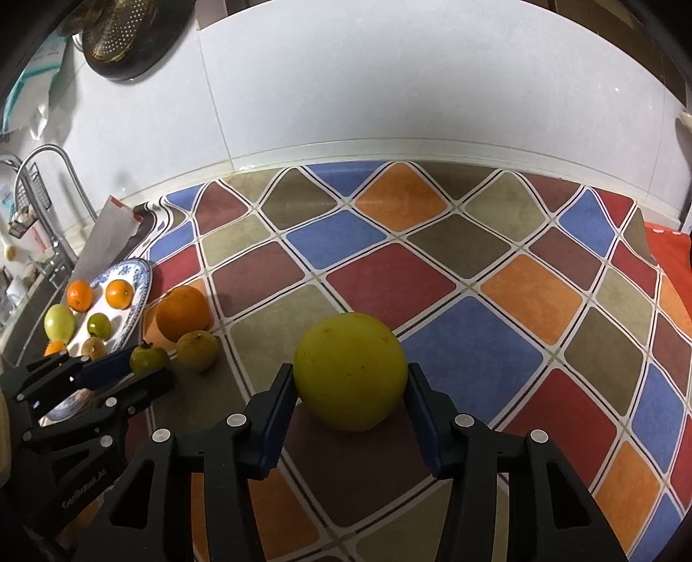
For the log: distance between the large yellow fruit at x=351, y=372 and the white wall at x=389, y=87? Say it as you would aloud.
twenty-six centimetres
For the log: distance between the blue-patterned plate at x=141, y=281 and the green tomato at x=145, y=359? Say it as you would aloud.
thirteen centimetres
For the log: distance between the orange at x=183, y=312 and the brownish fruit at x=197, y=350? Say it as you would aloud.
three centimetres
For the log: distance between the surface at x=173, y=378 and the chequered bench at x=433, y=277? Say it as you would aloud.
twenty centimetres
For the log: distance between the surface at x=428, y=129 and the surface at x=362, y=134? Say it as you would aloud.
seven centimetres
